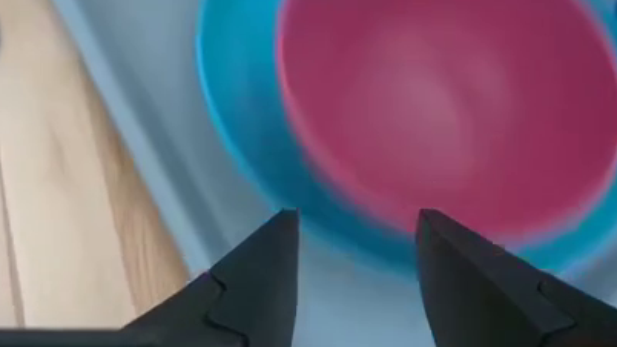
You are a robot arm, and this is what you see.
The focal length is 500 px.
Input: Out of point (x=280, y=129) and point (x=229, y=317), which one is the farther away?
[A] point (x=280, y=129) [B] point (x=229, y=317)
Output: A
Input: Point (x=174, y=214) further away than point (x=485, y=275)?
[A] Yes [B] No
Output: A
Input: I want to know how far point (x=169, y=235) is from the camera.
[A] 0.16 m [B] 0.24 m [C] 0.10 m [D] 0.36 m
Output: B
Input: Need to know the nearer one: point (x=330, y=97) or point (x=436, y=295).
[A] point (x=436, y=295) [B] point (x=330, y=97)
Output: A
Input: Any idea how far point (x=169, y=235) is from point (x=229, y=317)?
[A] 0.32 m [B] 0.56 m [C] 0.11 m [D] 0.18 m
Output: D
